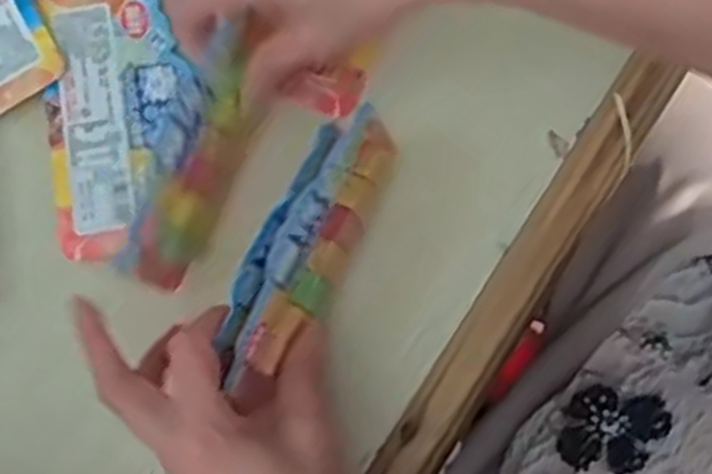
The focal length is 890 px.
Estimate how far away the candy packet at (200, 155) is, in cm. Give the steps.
Endpoints: (253, 26), (143, 283)
True span: about 13.6 cm
Span in the image = sqrt((253 - 143)^2 + (283 - 26)^2) = 280 px
Depth = focal length * true span / span in the image = 890 * 13.6 / 280 = 43.2 cm
